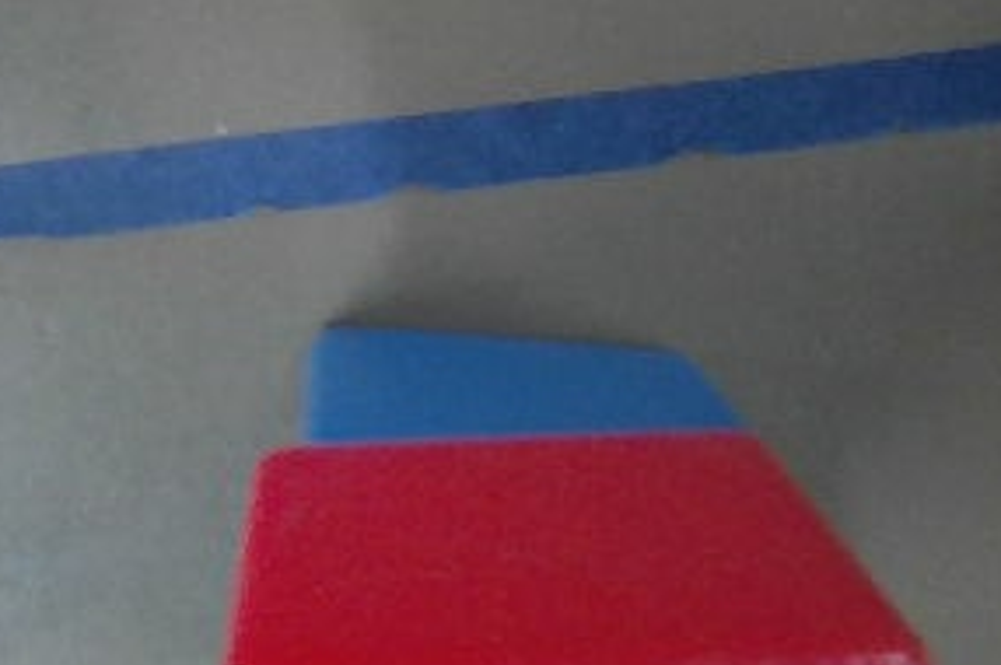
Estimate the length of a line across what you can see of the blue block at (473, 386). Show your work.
Physical size ≈ 4.9 cm
Endpoints: (309, 386), (712, 386)
Size in the image = 712 − 309 = 403 px
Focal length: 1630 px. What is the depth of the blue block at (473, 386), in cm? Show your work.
Distance = focal length × physical size ÷ size in the image = 1630 × 4.9 ÷ 403 = 19.8 cm
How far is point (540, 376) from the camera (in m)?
0.191
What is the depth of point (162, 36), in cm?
19.7
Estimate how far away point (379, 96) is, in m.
0.200
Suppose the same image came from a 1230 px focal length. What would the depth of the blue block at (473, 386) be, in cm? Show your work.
Distance = focal length × physical size ÷ size in the image = 1230 × 4.9 ÷ 403 = 15.0 cm
